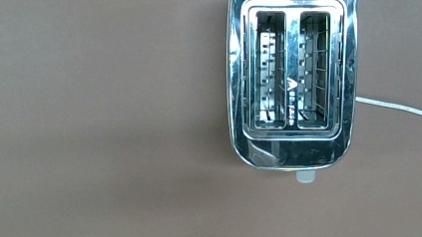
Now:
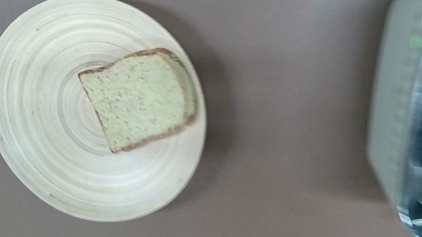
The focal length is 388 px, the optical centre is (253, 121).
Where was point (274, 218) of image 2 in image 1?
[173, 186]
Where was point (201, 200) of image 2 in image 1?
[111, 178]
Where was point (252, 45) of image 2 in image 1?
[139, 47]
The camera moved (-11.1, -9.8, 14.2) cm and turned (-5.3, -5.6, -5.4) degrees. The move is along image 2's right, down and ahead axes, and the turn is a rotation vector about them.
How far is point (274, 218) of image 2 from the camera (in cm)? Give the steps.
Match in image 1: (173, 186)
Lens distortion: small
Without the rotation = (173, 186) rotated by (5.3, 5.6, 5.4) degrees = (209, 143)
Shift in y = 143 - 218 = -75 px
Pixels from centre = 143 - 121 = 22 px
Depth = (focal length * move down - pixels from centre * move ahead) / shift = (388 * (-9.8) - 22 * 14.2) / (-75) = (-3802.4 - 312.4) / (-75) = -4114.8 / (-75) = 54.9 cm
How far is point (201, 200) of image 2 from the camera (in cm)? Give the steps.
Match in image 1: (111, 178)
Lens distortion: small
Without the rotation = (111, 178) rotated by (5.3, 5.6, 5.4) degrees = (151, 129)
Shift in y = 129 - 200 = -71 px
Pixels from centre = 129 - 121 = 8 px
Depth = (focal length * move down - pixels from centre * move ahead) / shift = (388 * (-9.8) - 8 * 14.2) / (-71) = (-3802.4 - 113.6) / (-71) = -3916 / (-71) = 55.2 cm
